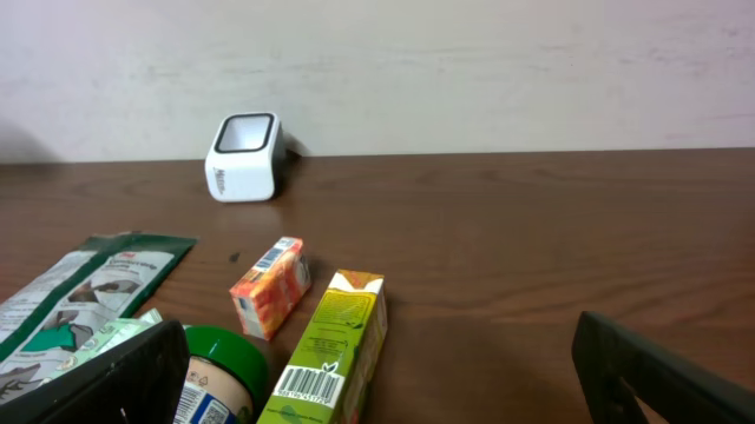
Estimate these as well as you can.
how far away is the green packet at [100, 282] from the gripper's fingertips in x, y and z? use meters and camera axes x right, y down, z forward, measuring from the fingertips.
-0.257, 0.033, 0.263

